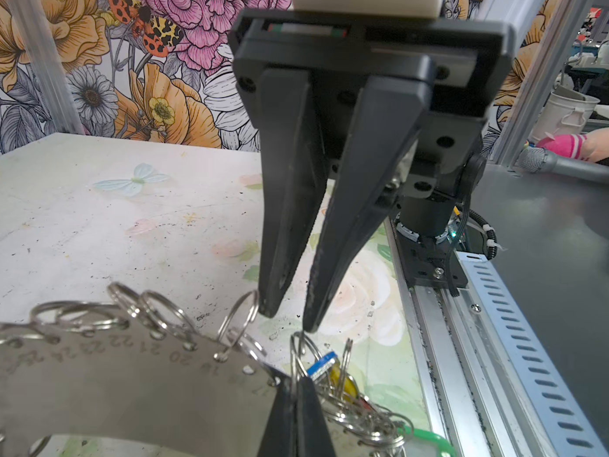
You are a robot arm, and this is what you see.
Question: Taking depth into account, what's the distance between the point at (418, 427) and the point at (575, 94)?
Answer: It's about 82.7 centimeters.

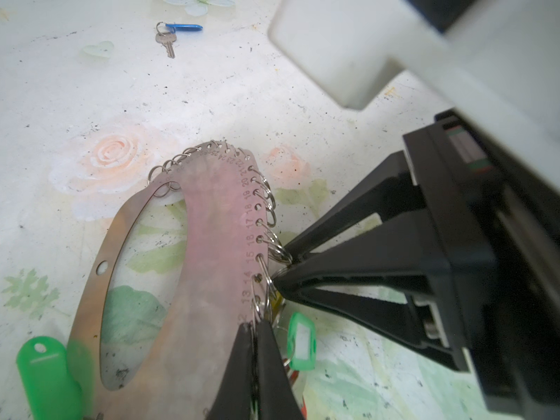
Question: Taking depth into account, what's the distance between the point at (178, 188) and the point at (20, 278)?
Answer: It's about 10.9 centimeters.

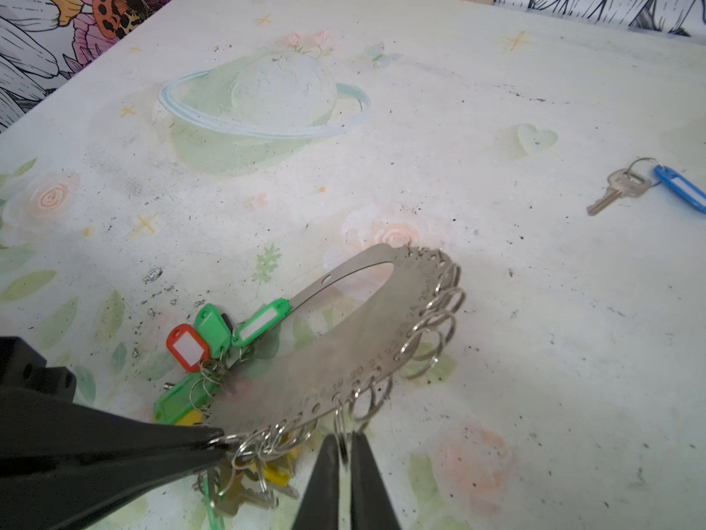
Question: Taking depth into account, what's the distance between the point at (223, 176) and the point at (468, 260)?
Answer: It's about 24.8 centimeters.

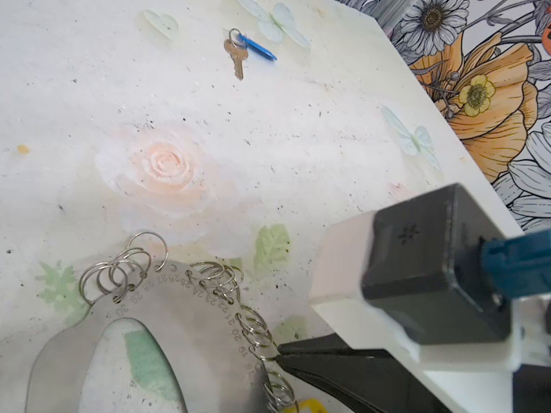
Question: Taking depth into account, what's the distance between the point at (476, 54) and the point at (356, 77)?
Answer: It's about 31.2 centimeters.

